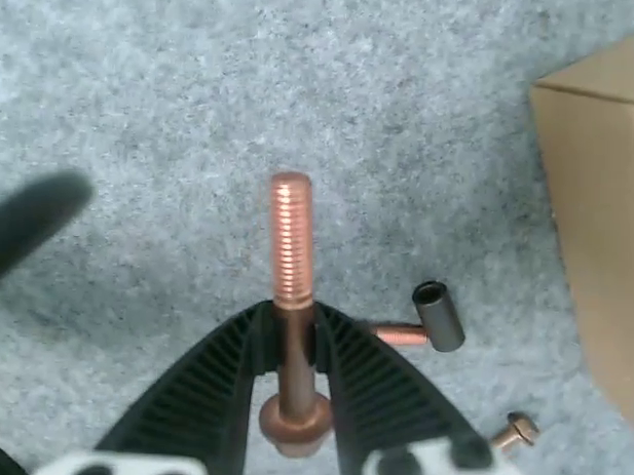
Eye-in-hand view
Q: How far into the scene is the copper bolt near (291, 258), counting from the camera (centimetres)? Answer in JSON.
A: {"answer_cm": 11.1}
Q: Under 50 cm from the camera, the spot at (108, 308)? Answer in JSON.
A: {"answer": true}
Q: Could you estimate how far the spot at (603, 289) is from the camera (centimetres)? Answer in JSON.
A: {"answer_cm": 21.0}
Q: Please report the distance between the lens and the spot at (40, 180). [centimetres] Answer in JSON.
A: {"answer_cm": 19.4}
